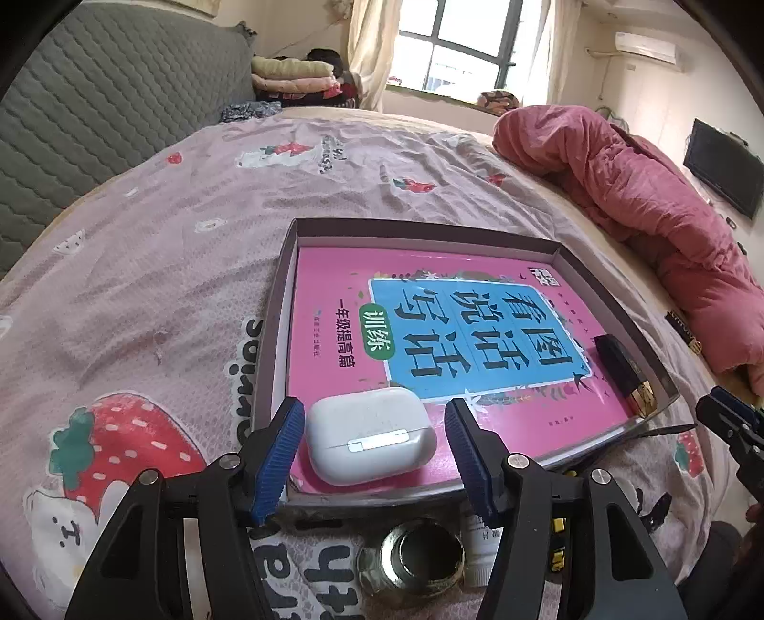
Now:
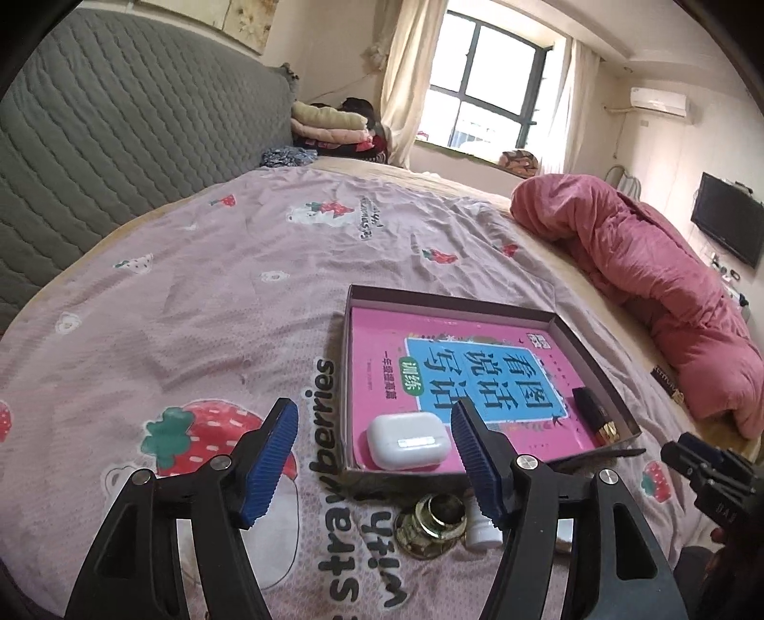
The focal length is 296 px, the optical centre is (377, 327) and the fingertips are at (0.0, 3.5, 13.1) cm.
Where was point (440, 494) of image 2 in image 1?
[423, 525]
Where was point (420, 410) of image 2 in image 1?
[389, 382]
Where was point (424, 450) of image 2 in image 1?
[391, 453]
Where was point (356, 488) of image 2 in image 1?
[295, 514]
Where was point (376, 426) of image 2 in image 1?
[317, 418]
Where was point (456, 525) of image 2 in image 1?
[446, 577]
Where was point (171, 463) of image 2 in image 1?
[77, 484]
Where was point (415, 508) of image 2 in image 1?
[379, 554]
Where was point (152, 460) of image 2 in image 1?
[57, 481]
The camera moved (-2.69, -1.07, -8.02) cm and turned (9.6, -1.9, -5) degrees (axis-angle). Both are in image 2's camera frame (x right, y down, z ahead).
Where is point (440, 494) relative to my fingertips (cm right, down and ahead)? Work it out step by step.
In image 1: (423, 525)
Lens distortion: noticeable, but triangulation still works here
Without the rotation = (423, 525) rotated by (-9.6, 1.9, 5) degrees = (418, 613)
Shift in y = 613 − 494 = 119 px
Pixels from centre = 613 − 327 = 286 px
Depth = (focal length × move down − pixels from centre × move ahead) ÷ shift = (296 × (-1.07) − 286 × (-8.02)) ÷ 119 = (-316.72 − (-2293.72)) ÷ 119 = 1977 ÷ 119 = 16.6 cm
Right of the camera ≈ 4.1 cm
Down from the camera ≈ 10.8 cm
From the fingertips = (right, down, depth) − fingertips = (4.1, 10.8, 16.6) − (0.0, 3.5, 13.1) = (4.1, 7.3, 3.5) cm
Is that point where the fingertips would close? no
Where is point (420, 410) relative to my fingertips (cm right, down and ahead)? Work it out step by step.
In image 1: (389, 382)
Lens distortion: small
Without the rotation = (389, 382) rotated by (-9.6, 1.9, 5) degrees = (392, 437)
Shift in x = 392 − 420 = -28 px
Pixels from centre = 392 − 377 = 15 px
Depth = (focal length × move right − pixels from centre × move ahead) ÷ shift = (296 × (-2.69) − 15 × (-8.02)) ÷ (-28) = (-796.24 − (-120.3)) ÷ (-28) = -675.94 ÷ (-28) = 24.1 cm
Right of the camera ≈ 3.6 cm
Down from the camera ≈ 7.0 cm
From the fingertips = (right, down, depth) − fingertips = (3.6, 7.0, 24.1) − (0.0, 3.5, 13.1) = (3.6, 3.5, 11.0) cm
Is that point where the fingertips would close? no
